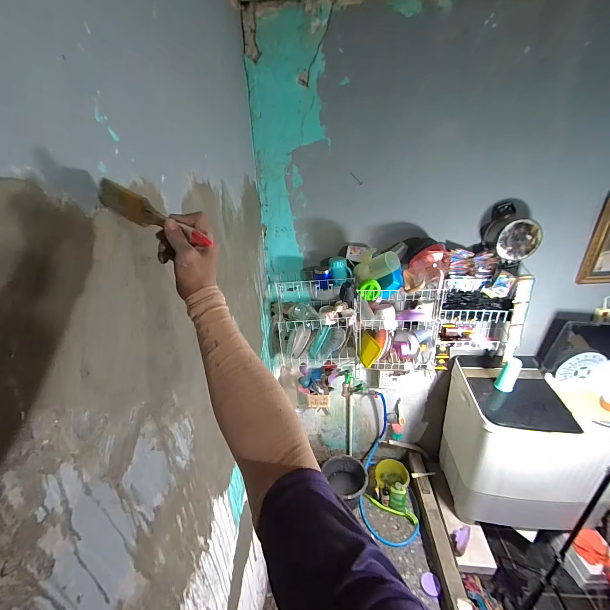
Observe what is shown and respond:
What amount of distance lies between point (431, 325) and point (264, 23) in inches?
59.29

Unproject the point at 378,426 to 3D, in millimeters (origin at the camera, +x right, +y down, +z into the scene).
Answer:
(517, 860, 2059)

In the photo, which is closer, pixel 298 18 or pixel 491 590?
pixel 298 18

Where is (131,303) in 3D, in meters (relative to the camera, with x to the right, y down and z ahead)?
(-0.300, -0.003, 0.502)

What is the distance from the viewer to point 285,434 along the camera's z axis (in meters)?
0.334

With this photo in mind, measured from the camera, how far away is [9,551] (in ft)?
1.022

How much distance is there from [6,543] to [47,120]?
48.4 centimetres

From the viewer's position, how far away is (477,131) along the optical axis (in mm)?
1312

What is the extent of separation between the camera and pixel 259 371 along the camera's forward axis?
374 millimetres

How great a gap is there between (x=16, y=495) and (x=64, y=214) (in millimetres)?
332

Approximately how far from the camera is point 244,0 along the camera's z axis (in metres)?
1.114

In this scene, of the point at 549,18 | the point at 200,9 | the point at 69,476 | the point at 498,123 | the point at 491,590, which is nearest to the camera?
the point at 69,476

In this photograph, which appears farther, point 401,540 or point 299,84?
point 401,540

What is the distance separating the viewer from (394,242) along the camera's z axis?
1446 mm

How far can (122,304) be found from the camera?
0.480 meters

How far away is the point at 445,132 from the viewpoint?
1.368m

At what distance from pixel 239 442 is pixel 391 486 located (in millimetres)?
2012

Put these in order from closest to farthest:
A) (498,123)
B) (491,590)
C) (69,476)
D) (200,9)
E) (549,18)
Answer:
1. (69,476)
2. (200,9)
3. (549,18)
4. (498,123)
5. (491,590)

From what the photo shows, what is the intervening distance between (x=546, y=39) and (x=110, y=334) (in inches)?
65.05

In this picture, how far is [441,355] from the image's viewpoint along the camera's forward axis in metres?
1.622

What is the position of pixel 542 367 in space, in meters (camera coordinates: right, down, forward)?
(1.255, 0.328, 1.537)

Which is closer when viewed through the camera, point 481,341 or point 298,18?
point 298,18

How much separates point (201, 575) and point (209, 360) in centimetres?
75.9
